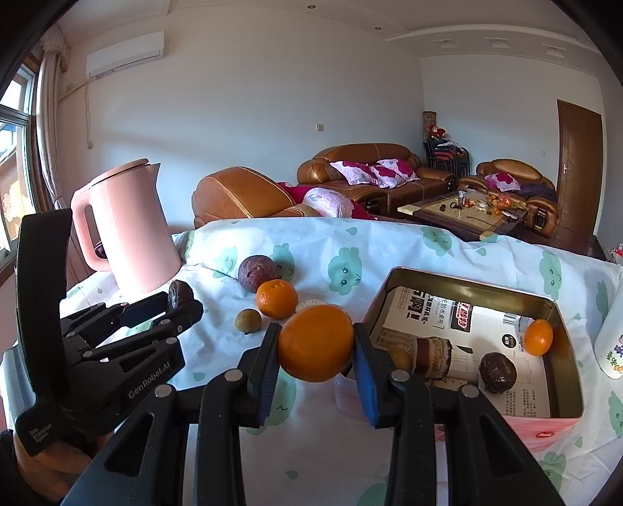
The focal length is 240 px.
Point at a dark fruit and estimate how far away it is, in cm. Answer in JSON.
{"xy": [256, 269], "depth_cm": 28.3}
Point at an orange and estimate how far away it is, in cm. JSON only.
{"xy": [316, 339], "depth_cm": 10.0}
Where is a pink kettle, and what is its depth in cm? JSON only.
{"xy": [141, 253], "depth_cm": 31.9}
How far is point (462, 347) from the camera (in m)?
0.19
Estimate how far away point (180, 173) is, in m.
1.89
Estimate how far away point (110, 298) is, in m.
0.32
